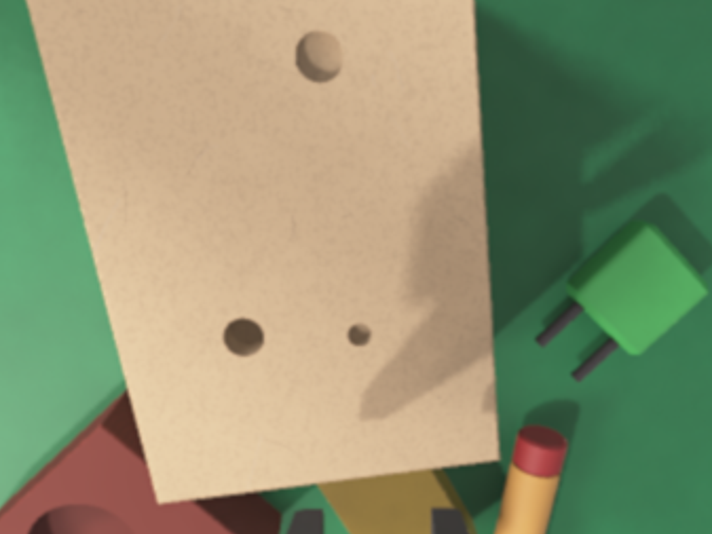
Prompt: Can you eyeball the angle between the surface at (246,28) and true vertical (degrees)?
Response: about 90 degrees

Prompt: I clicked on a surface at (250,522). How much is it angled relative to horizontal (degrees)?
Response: about 90 degrees

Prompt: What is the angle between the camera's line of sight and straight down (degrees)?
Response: about 14 degrees

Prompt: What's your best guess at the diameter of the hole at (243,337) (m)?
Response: about 0.01 metres

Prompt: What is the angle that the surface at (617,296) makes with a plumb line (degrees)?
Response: about 90 degrees

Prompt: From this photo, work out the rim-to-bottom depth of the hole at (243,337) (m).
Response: about 0.01 metres

